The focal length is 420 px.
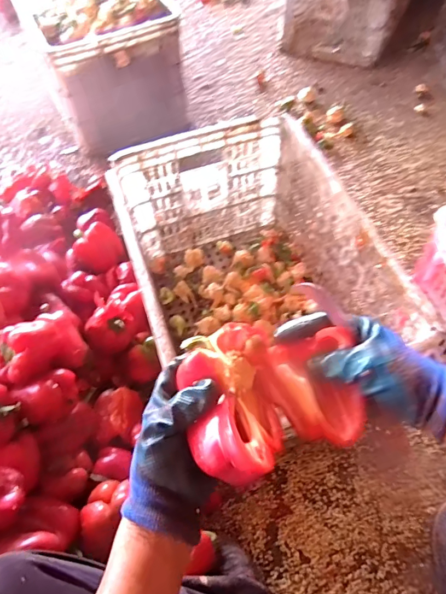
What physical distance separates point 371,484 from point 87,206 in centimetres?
89.5

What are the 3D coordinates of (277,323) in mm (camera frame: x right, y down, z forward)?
(109, 54, 851)

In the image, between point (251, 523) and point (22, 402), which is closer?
point (22, 402)

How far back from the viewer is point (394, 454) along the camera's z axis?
0.709 metres

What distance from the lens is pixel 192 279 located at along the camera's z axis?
3.005ft

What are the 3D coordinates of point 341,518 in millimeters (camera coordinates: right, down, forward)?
(189, 356, 660)

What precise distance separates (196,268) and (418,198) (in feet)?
1.934

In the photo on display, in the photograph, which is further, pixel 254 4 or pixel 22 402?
pixel 254 4

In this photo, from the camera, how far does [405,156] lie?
116.2 centimetres

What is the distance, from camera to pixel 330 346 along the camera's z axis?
0.390 meters

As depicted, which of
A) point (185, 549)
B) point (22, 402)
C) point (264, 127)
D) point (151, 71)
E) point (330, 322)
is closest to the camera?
point (185, 549)

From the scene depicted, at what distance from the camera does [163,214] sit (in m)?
0.896

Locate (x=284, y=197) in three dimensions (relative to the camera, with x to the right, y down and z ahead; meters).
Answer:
(0.131, -0.209, 0.917)

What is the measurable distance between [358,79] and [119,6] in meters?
0.749

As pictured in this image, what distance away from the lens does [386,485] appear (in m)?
0.685

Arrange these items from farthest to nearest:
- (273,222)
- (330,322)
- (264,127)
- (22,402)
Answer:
(273,222) → (264,127) → (22,402) → (330,322)

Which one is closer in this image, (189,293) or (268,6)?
(189,293)

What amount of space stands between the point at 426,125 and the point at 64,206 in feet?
3.338

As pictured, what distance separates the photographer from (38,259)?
83.0 cm

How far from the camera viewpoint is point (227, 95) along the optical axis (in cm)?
137.1

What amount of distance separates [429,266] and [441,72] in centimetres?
97.1

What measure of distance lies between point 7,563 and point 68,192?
0.891m

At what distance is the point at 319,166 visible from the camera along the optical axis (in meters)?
0.716
